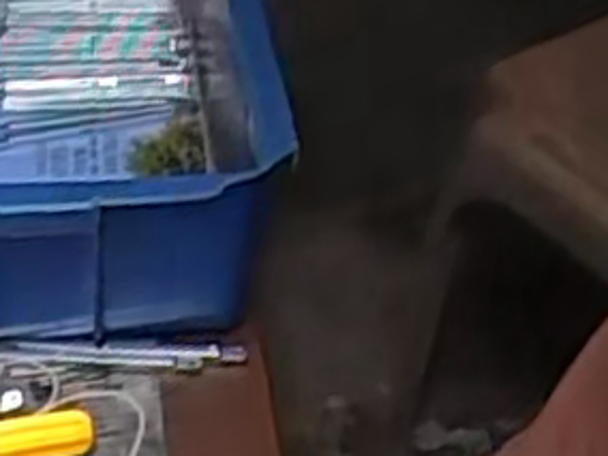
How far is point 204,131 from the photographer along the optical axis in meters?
0.595

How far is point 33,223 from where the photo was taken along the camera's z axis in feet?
1.488

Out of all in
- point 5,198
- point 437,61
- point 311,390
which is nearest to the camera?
point 5,198

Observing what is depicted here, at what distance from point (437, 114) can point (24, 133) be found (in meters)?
0.983

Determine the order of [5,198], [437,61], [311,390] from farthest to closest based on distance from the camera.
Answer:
[437,61] > [311,390] > [5,198]

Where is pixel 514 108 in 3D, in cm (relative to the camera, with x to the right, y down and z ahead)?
(14.5, -8.3, 104.1)

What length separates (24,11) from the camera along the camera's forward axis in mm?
648

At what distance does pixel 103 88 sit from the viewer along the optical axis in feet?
1.997

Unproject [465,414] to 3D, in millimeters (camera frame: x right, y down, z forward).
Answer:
(138, 161, 1252)

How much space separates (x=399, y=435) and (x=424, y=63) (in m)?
0.418

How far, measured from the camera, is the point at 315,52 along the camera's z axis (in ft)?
4.399

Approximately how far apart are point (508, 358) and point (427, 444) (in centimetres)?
11.5

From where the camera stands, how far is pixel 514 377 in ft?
3.957

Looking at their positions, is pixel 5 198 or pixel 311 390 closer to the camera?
pixel 5 198

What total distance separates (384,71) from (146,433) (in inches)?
38.93

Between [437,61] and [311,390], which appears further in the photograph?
[437,61]

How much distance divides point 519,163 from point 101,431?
636mm

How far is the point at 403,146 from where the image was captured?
1517 millimetres

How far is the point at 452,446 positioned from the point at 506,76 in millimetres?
379

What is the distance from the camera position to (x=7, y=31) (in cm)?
63.7

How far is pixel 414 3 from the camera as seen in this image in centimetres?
140.7

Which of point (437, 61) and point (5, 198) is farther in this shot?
point (437, 61)

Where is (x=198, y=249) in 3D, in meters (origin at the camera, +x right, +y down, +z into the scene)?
(-0.036, 0.007, 0.483)
